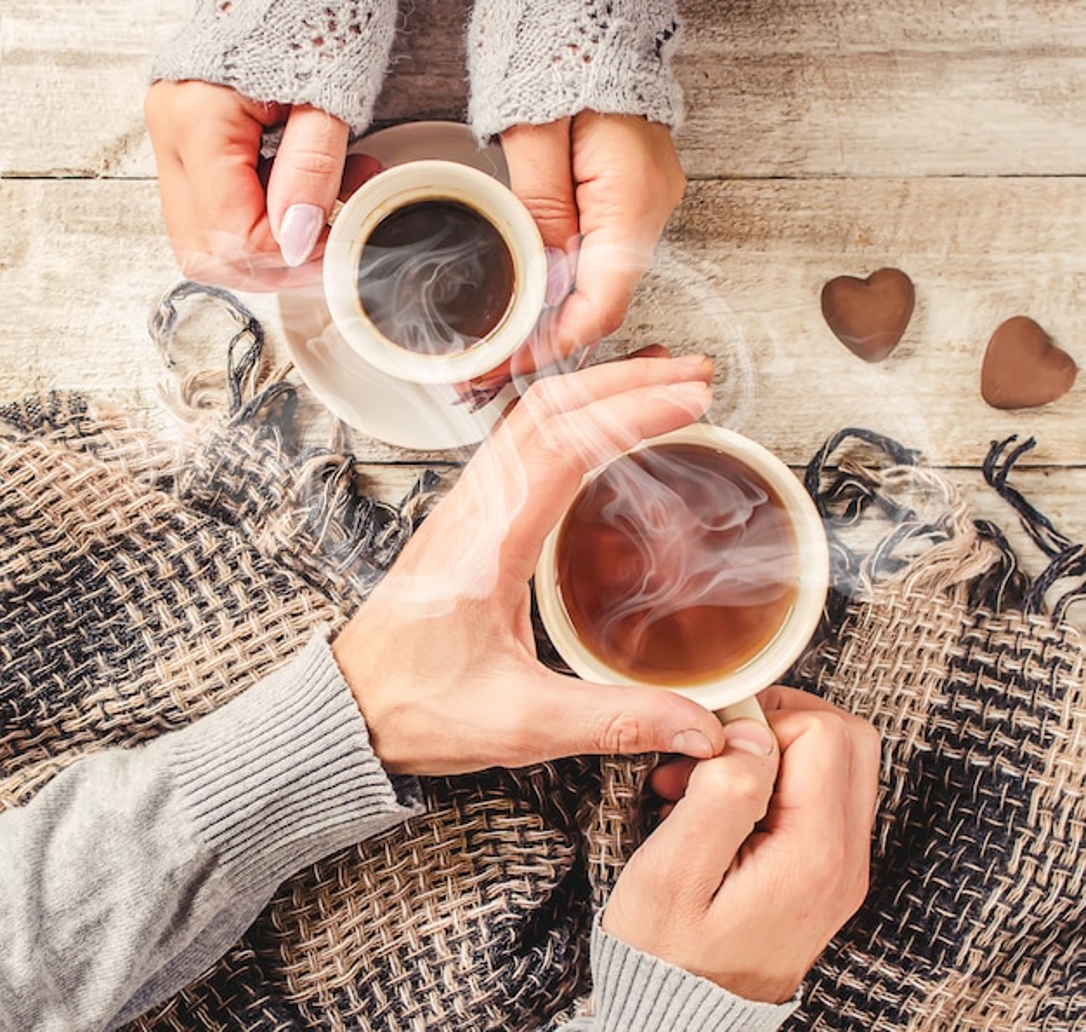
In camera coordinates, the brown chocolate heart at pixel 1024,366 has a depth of 66.4 cm.
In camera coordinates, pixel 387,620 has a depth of 60.9 cm.
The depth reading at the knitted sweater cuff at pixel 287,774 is 61.0 cm.
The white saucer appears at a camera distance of 63.5 cm.
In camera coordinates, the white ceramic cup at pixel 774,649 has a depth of 59.9 cm.
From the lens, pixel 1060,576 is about 66.8 cm away.
